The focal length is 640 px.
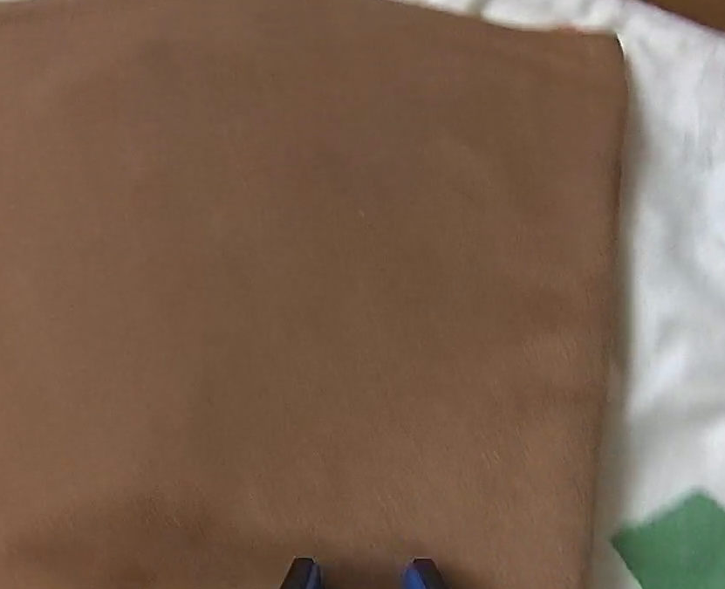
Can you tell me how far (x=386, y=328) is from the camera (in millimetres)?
207

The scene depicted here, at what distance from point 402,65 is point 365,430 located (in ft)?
0.571

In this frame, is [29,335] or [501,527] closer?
[501,527]

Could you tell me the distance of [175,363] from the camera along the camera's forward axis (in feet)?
0.669

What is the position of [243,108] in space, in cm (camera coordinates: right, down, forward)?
(-5.1, -8.2, 27.2)

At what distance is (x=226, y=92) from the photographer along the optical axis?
279 mm

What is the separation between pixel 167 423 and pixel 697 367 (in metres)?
0.176

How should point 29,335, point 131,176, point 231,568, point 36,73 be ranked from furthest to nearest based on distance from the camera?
1. point 36,73
2. point 131,176
3. point 29,335
4. point 231,568

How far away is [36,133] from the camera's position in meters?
0.281

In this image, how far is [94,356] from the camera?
0.680 ft

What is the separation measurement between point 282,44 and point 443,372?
18.9 centimetres

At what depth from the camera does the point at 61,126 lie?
0.923ft

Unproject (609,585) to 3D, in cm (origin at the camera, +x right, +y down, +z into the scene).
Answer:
(7.2, 8.1, 16.2)

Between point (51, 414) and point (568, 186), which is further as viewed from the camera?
point (568, 186)

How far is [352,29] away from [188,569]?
253 mm

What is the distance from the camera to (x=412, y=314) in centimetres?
21.0

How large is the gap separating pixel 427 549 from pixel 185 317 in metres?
0.111

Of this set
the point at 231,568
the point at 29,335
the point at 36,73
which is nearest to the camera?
the point at 231,568

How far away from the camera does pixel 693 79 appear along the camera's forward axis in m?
0.283

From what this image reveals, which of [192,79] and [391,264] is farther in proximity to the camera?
[192,79]

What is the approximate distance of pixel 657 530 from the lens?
0.170 m

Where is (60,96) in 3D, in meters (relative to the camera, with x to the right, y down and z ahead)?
(-0.152, -0.107, 0.296)
